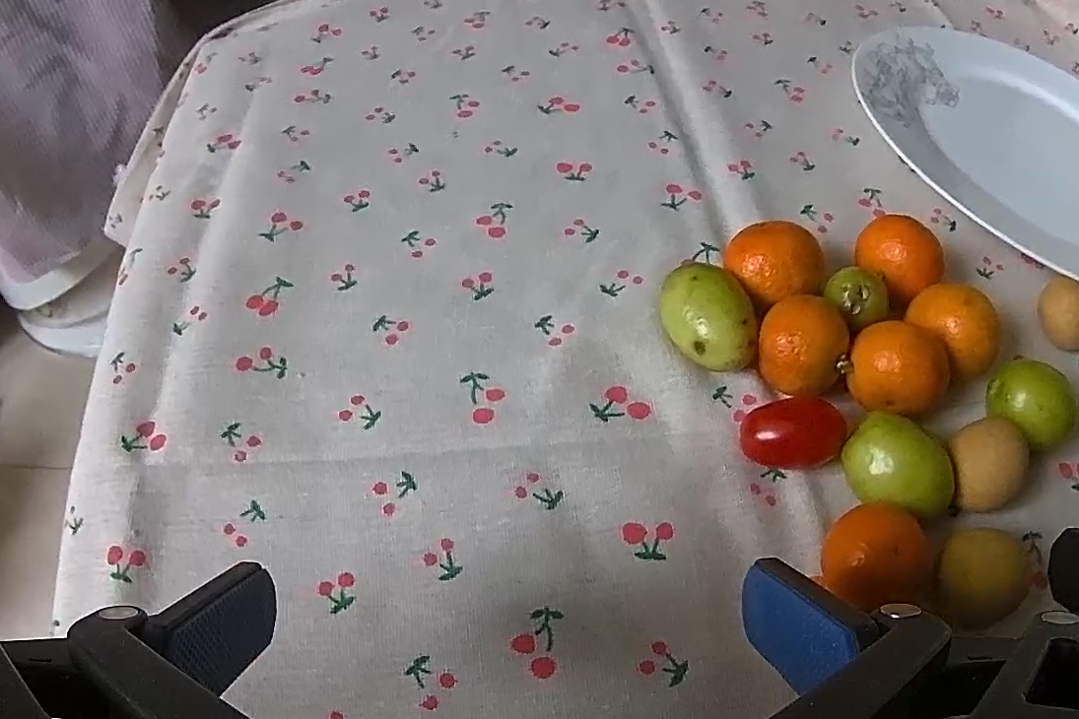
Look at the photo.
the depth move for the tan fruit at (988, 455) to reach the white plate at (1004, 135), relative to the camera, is farther
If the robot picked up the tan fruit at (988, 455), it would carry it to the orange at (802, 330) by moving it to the left in the frame.
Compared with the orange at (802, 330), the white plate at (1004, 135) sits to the right in the photo.
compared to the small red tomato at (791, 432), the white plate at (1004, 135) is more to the right in this shot.
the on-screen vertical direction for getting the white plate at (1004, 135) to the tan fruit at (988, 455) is down
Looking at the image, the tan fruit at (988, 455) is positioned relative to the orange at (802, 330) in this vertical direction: down.
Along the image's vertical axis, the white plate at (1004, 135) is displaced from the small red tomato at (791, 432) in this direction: up.
